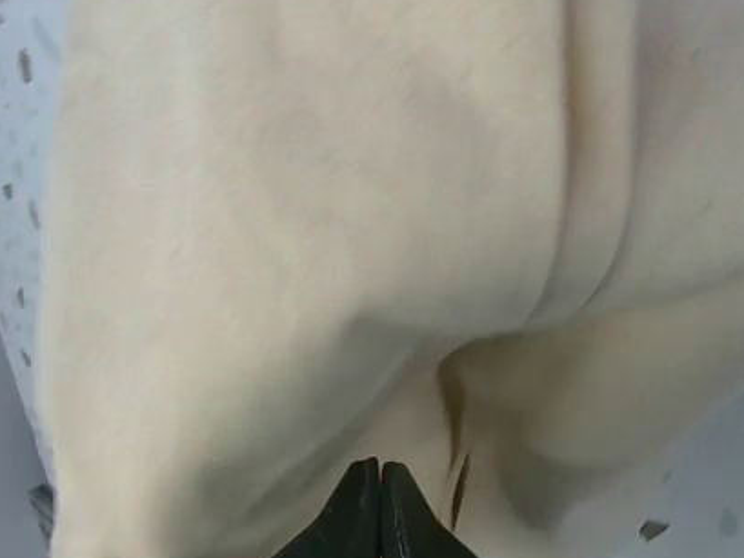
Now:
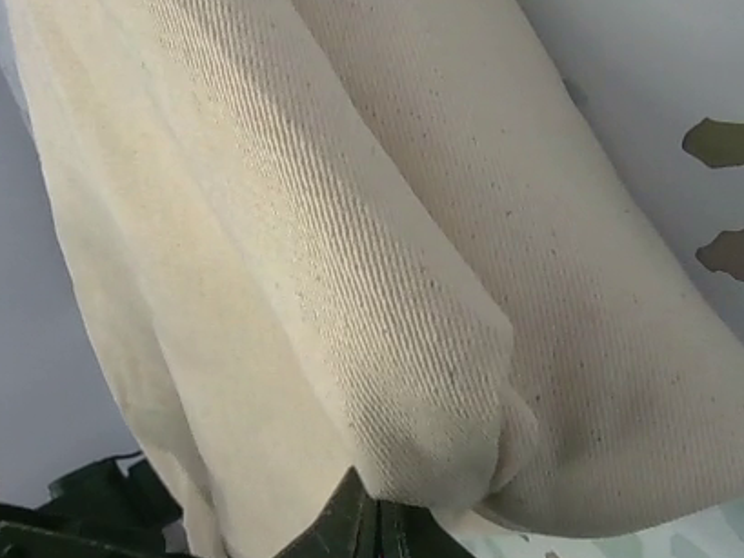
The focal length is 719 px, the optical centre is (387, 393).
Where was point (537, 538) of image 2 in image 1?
out of view
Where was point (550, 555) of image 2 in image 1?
out of view
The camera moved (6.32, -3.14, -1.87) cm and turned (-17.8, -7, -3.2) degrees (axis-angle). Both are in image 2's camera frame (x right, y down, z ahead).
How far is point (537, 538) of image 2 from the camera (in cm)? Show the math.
Same point in image 1: out of view, so can't triangulate
Depth by eye ≈ 23.4 cm
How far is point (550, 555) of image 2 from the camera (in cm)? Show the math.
Same point in image 1: out of view, so can't triangulate
Depth by eye ≈ 23.3 cm
